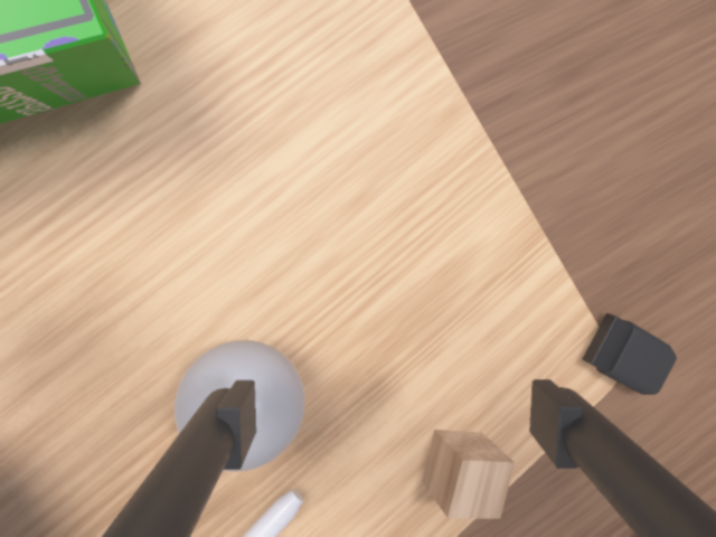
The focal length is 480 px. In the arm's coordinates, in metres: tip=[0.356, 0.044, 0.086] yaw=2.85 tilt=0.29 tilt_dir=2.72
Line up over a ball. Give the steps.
Ball: at (270, 393)
Going straight down, the gripper lands at: (328, 327)
Offset right in the image ≈ -0.027 m
Offset up in the image ≈ -0.007 m
Image right, in the arm's axes = (cos(yaw), sin(yaw)) = (cos(2.85), sin(2.85)) = (-0.958, 0.287)
Image up, in the arm's axes = (-sin(yaw), cos(yaw)) = (-0.287, -0.958)
Move = offset right * image right + offset up * image up = -0.027 * (-0.958, 0.287) + (-0.007) * (-0.287, -0.958) = (0.028, -0.001) m
New position = tip + move = (0.356, 0.044) + (0.028, -0.001) = (0.384, 0.043) m
Length of the move = sqrt(0.028^2 + (-0.001)^2) = 0.028 m
Lined up already (within 0.02 m)? 0.028 >= 0.02, so no
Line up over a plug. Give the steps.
Plug: at (276, 516)
Going straight down, the gripper lands at: (328, 327)
Offset right in the image ≈ -0.023 m
Offset up in the image ≈ -0.073 m
Image right, in the arm's axes = (cos(yaw), sin(yaw)) = (cos(2.85), sin(2.85)) = (-0.958, 0.287)
Image up, in the arm's axes = (-sin(yaw), cos(yaw)) = (-0.287, -0.958)
Move = offset right * image right + offset up * image up = -0.023 * (-0.958, 0.287) + (-0.073) * (-0.287, -0.958) = (0.043, 0.063) m
New position = tip + move = (0.356, 0.044) + (0.043, 0.063) = (0.399, 0.107) m
Length of the move = sqrt(0.043^2 + 0.063^2) = 0.076 m
Lined up already (within 0.02 m)? 0.076 >= 0.02, so no
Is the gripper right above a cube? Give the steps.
Cube: at (467, 474)
Going straight down, the gripper lands at: (328, 327)
Offset right in the image ≈ 0.051 m
Offset up in the image ≈ -0.059 m
Image right, in the arm's axes = (cos(yaw), sin(yaw)) = (cos(2.85), sin(2.85)) = (-0.958, 0.287)
Image up, in the arm's axes = (-sin(yaw), cos(yaw)) = (-0.287, -0.958)
Move = offset right * image right + offset up * image up = 0.051 * (-0.958, 0.287) + (-0.059) * (-0.287, -0.958) = (-0.032, 0.071) m
New position = tip + move = (0.356, 0.044) + (-0.032, 0.071) = (0.324, 0.115) m
Length of the move = sqrt((-0.032)^2 + 0.071^2) = 0.078 m
Lined up (within 0.02 m)? 0.078 >= 0.02, so no
